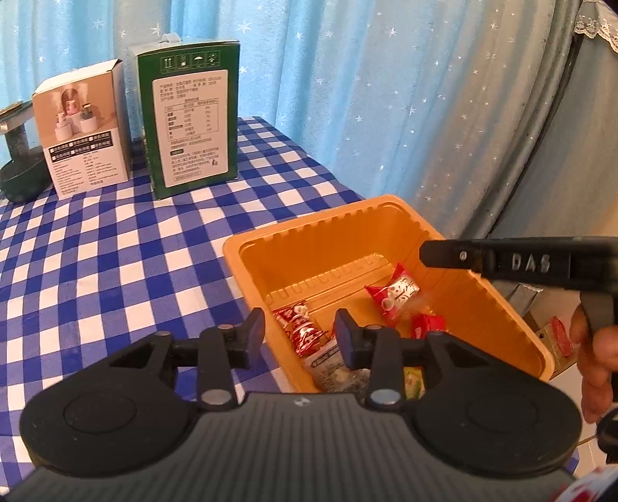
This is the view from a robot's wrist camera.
As for the orange tray at (309, 228) and the green box at (189, 128), the farther away is the green box.
For the checked worktop at (116, 251) versus the point at (454, 230), closer to the camera is the checked worktop at (116, 251).
Along the camera's viewing axis, the point at (347, 92) is 66 cm out.
As for the point at (106, 315) and the point at (316, 83), the farther away is the point at (316, 83).
A straight line from the point at (177, 264) to the point at (307, 105) would be 57 cm long.
The 3D distance between the orange tray at (309, 228) and the green box at (189, 128) comes to 20 cm.
Checking the point at (177, 264) against the point at (307, 105), the one with less depth is the point at (177, 264).
The z-distance from the camera to the point at (457, 80) is 70 cm.
